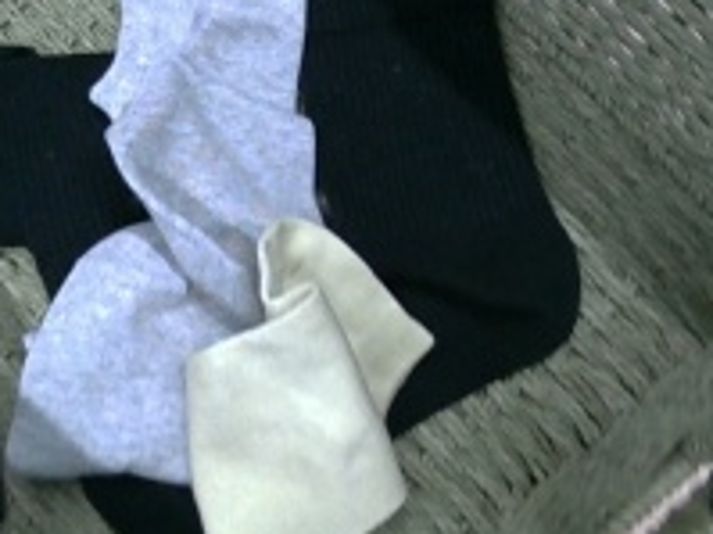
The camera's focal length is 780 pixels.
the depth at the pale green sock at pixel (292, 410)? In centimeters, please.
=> 23.1 centimeters
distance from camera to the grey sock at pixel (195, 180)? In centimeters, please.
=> 25.1 centimeters
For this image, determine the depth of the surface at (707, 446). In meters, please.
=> 0.191 meters
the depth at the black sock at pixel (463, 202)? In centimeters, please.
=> 27.1 centimeters
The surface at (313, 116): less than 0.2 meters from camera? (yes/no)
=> no
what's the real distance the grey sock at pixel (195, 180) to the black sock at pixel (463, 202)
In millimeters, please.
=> 91 millimeters
